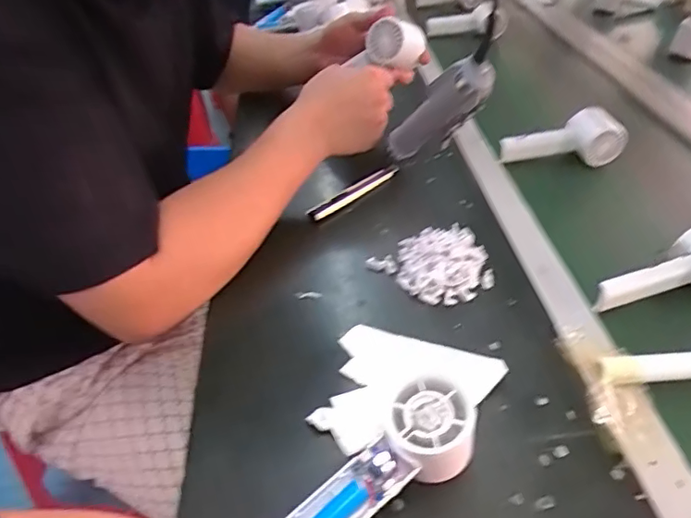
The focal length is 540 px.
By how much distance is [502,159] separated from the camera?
691 mm

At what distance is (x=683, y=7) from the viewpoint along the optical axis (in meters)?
1.338

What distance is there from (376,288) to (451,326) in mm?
82

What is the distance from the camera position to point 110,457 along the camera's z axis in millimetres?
600

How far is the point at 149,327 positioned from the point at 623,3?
1393mm

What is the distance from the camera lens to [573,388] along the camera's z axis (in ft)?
1.332

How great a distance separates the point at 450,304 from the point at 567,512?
19.6cm

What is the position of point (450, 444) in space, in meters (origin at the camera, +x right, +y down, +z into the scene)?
(0.063, 0.112, 0.321)

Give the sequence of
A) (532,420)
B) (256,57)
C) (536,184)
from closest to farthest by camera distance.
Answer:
(532,420)
(536,184)
(256,57)

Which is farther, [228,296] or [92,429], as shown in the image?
[92,429]

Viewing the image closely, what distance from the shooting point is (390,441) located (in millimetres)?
335

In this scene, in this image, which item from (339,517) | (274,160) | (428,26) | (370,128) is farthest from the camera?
(428,26)

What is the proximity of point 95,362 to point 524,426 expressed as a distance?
18.85 inches

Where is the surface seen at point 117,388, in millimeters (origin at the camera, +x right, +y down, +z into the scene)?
(-256, 146, 621)

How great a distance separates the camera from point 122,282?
16.90 inches

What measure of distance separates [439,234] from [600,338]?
0.177 m

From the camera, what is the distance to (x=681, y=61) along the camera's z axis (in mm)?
1084

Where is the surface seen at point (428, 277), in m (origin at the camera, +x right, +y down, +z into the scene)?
(0.078, 0.018, 0.496)

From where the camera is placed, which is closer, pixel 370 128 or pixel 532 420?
pixel 532 420

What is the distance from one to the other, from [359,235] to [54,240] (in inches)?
11.14

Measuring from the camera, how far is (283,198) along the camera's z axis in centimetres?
52.3

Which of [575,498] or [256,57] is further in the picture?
[256,57]

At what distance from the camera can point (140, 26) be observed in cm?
51.8
